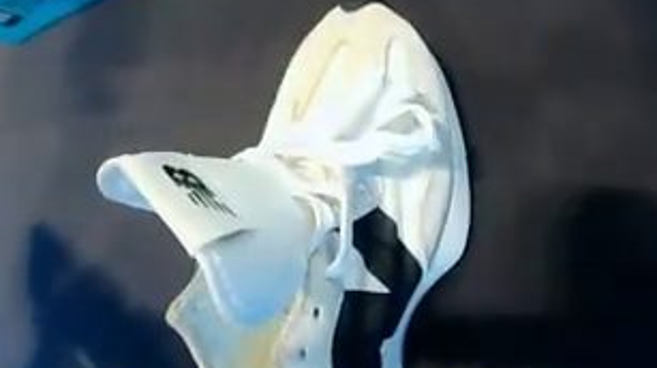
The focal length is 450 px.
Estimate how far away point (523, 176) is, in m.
0.223
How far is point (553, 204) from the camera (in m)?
0.214
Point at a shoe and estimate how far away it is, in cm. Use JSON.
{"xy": [319, 234], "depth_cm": 17.2}
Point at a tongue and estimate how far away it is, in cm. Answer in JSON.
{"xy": [234, 212], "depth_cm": 13.3}
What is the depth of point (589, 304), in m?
0.203
